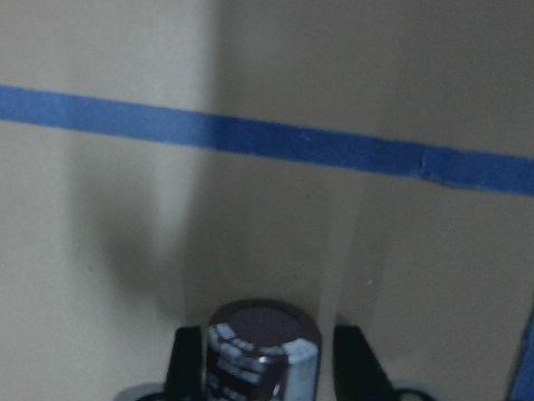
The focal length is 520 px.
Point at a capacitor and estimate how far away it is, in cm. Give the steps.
Position in the image: (264, 343)
Edge pixels: (207, 366), (317, 379)
Size in pixels = sqrt((317 - 207)^2 + (379 - 366)^2) = 111 px
Actual size: about 3.0 cm
Distance = focal length * actual size / size in pixels = 520 * 3.0 / 111 = 14.1 cm
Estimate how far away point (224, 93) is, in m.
0.142
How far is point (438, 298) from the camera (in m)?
0.151
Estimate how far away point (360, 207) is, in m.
0.146
